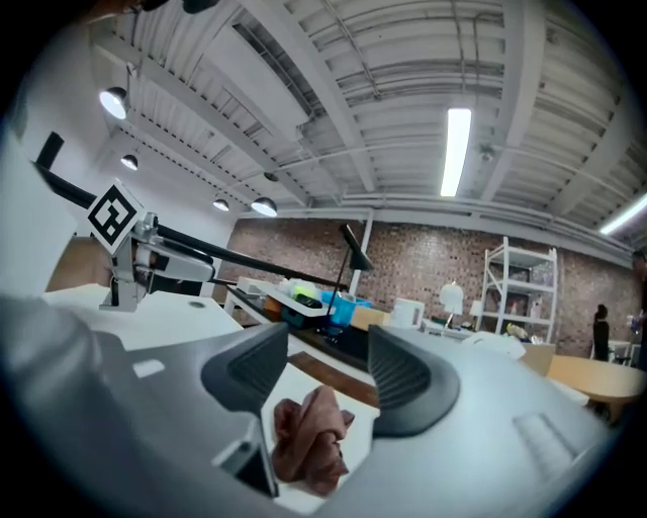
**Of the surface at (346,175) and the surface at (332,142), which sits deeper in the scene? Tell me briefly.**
My answer is the surface at (346,175).

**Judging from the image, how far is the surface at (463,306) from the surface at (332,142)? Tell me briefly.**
Estimated: 3.23 metres.

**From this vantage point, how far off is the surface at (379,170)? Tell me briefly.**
It's roughly 2.37 metres from the lens.

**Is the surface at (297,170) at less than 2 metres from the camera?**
Nope

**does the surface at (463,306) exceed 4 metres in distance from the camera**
Nope

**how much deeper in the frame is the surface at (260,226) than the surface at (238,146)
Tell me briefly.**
2.67 metres more distance.

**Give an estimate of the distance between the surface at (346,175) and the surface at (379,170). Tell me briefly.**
About 0.65 metres apart.

